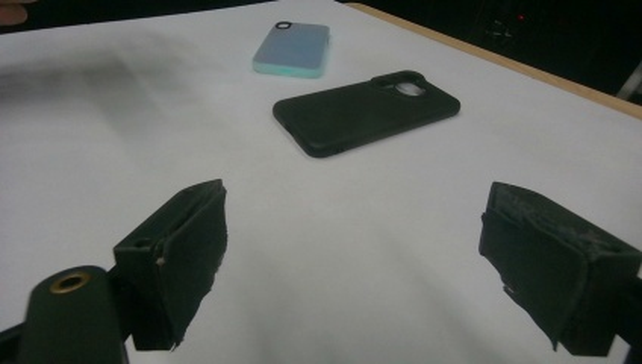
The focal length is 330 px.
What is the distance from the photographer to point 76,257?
173mm

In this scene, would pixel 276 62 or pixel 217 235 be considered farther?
pixel 276 62

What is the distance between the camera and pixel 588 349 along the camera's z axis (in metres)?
0.066

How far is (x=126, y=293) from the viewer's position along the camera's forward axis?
0.208 feet

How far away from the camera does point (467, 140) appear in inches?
10.89

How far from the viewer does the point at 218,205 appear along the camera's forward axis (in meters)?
0.085

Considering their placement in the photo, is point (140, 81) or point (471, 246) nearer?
point (471, 246)

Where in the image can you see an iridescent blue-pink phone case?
(292, 49)

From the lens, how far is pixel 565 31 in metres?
1.468

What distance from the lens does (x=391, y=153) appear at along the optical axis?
0.839ft

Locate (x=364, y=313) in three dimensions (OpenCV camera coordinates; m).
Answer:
(0.021, 0.064, 0.160)

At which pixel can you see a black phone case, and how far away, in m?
[365,112], 0.281 m

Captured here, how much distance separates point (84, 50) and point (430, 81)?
38.8cm

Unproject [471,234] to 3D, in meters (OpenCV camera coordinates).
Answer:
(0.092, 0.032, 0.201)

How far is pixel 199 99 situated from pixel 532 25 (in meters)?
1.958

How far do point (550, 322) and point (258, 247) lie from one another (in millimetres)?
142

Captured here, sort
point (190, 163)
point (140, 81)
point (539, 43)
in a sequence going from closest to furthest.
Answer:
point (190, 163) < point (140, 81) < point (539, 43)

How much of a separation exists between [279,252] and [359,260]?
0.146 feet

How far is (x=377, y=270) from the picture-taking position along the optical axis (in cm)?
17.8
